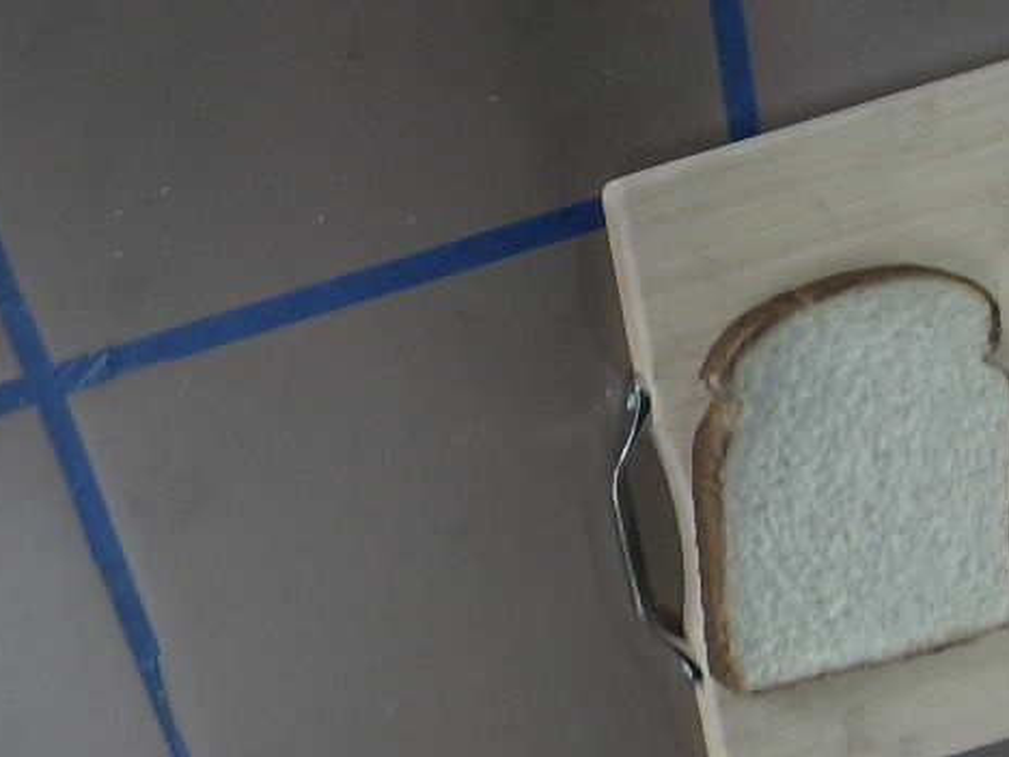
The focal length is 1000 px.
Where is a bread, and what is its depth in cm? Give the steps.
Position in the image: (854, 436)
Endpoints: (841, 275), (871, 662)
Apparent size = sqrt((871 - 841)^2 + (662 - 275)^2) = 388 px
Actual size: about 13.5 cm
Distance = focal length * actual size / apparent size = 1000 * 13.5 / 388 = 34.8 cm
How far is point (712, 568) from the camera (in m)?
0.336
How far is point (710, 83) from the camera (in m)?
0.309
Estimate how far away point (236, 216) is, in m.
0.310
